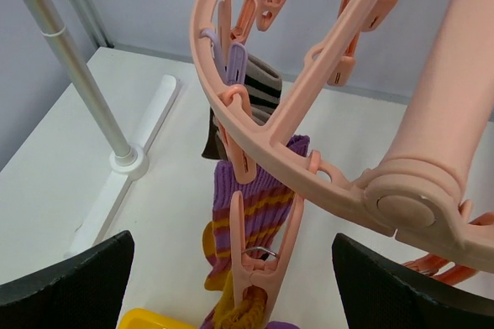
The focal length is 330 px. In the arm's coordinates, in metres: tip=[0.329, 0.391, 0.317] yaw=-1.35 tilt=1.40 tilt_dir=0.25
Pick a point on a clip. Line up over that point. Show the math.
Clip: at (263, 17)
Spot straight below the gripper: (231, 240)
Error right in the picture ≈ 0.020 m
Error up in the picture ≈ 0.226 m
Picture right, in the arm's axes = (cos(yaw), sin(yaw)) = (cos(-1.35), sin(-1.35)) = (0.219, -0.976)
Picture up, in the arm's axes = (-sin(yaw), cos(yaw)) = (0.976, 0.219)
Move = error right · picture right + error up · picture up = 0.020 · (0.219, -0.976) + 0.226 · (0.976, 0.219) = (0.225, 0.030) m
Goal = tip + move = (0.329, 0.391) + (0.225, 0.030) = (0.554, 0.421) m
Distance to move = √(0.225² + 0.030²) = 0.227 m
Lined up before moving (within 0.02 m)? 0.227 ≥ 0.02, so no
